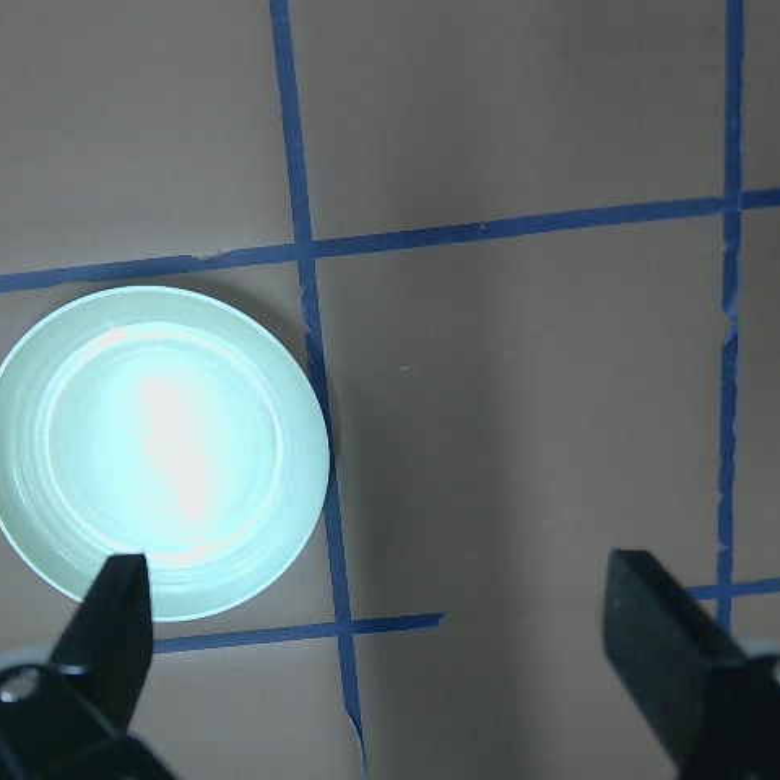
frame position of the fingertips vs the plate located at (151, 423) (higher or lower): lower
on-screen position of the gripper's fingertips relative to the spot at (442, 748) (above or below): above
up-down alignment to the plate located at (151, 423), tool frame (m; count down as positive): 0.04
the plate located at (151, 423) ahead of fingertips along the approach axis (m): 0.28
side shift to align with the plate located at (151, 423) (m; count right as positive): -0.12
